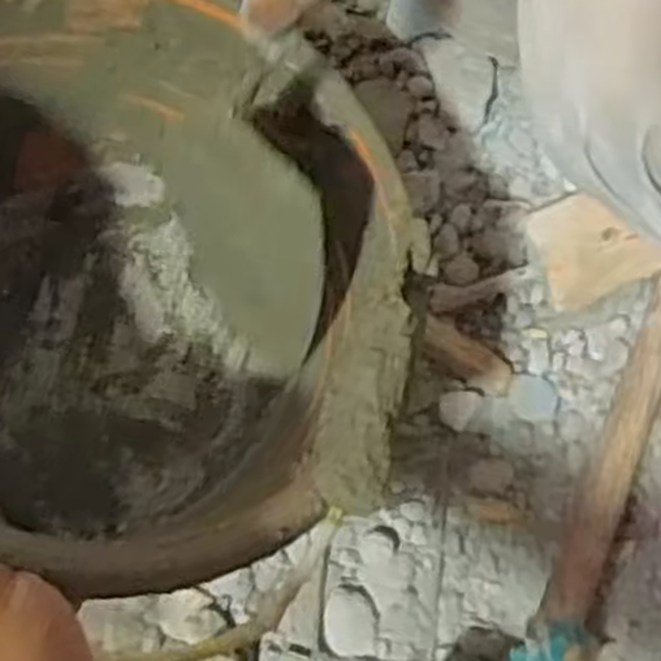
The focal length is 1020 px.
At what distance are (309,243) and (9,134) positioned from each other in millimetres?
194

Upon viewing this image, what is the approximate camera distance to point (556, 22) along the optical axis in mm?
225

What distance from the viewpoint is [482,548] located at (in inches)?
23.71

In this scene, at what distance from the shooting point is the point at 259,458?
0.49m

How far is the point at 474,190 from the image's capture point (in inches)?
25.27

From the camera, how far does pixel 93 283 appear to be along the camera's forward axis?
55.9 centimetres

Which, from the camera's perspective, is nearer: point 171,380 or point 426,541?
point 171,380

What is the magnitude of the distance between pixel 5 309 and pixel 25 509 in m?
0.12

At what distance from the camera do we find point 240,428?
0.53m

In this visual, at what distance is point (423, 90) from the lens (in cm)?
65.7

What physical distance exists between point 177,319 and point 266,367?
5.8 centimetres

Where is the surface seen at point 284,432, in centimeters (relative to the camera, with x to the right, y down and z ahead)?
(-2.0, 4.6, 49.1)

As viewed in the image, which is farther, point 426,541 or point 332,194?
point 426,541

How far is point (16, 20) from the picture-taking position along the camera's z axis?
1.553 feet

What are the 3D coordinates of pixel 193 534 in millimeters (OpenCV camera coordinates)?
(-48, 71, 384)

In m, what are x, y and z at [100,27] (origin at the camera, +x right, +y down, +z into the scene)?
(-0.113, -0.150, 0.499)

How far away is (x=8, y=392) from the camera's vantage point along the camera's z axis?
0.55 meters

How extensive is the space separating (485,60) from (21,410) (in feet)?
1.15

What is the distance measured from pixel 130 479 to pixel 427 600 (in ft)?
0.62

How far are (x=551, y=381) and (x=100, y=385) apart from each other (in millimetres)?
259
